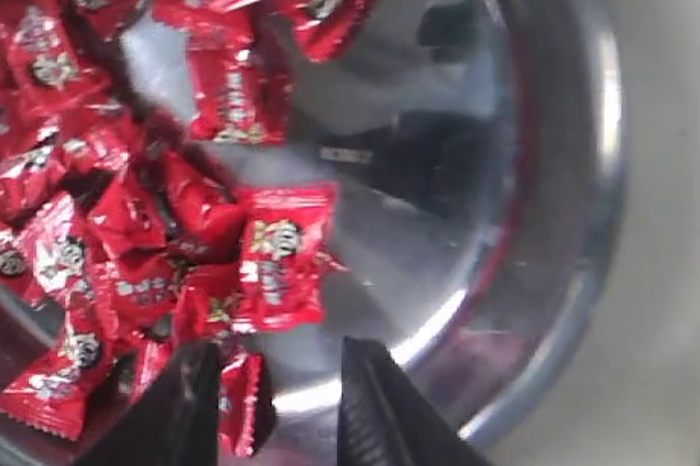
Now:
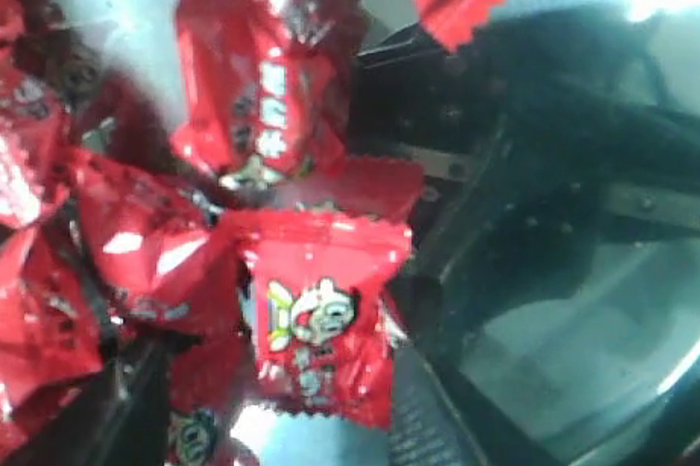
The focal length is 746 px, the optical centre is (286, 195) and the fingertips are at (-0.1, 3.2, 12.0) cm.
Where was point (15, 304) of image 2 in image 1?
[117, 208]
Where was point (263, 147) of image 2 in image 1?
[233, 117]
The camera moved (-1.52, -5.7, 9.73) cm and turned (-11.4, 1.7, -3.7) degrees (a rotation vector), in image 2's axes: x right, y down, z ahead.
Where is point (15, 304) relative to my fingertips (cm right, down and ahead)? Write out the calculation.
Match in image 1: (117, 208)
Lens distortion: small
Without the rotation = (117, 208) rotated by (11.4, -1.7, 3.7) degrees = (95, 46)
Parallax in y = 46 - 304 = -258 px
Pixels from centre = 46 - 195 = -149 px
Depth = (focal length * move down - pixels from centre * move ahead) / parallax = (746 * (-5.7) - (-149) * 9.73) / (-258) = (-4252.2 - (-1449.77)) / (-258) = -2802.43 / (-258) = 10.9 cm
Right of the camera = (x - centre x) * depth / focal length = (15 - 286) * 10.9 / 746 = -4.0 cm
Down from the camera = (y - centre y) * depth / focal length = (304 - 195) * 10.9 / 746 = 1.6 cm
Offset = (right, down, depth) - fingertips = (-4.0, 1.6, 10.9) - (-0.1, 3.2, 12.0) = (-3.9, -1.6, -1.1) cm
Between the fingers? maybe
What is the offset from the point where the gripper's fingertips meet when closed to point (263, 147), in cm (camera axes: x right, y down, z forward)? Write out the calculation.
Match in image 1: (233, 117)
Lens distortion: small
Without the rotation = (233, 117) rotated by (11.4, -1.7, 3.7) degrees = (218, -43)
Parallax in y = -43 - 147 = -190 px
Pixels from centre = -43 - 195 = -238 px
Depth = (focal length * move down - pixels from centre * move ahead) / parallax = (746 * (-5.7) - (-238) * 9.73) / (-190) = (-4252.2 - (-2315.74)) / (-190) = -1936.46 / (-190) = 10.2 cm
Right of the camera = (x - centre x) * depth / focal length = (263 - 286) * 10.2 / 746 = -0.3 cm
Down from the camera = (y - centre y) * depth / focal length = (147 - 195) * 10.2 / 746 = -0.7 cm
Offset = (right, down, depth) - fingertips = (-0.3, -0.7, 10.2) - (-0.1, 3.2, 12.0) = (-0.2, -3.9, -1.8) cm
Between the fingers? no
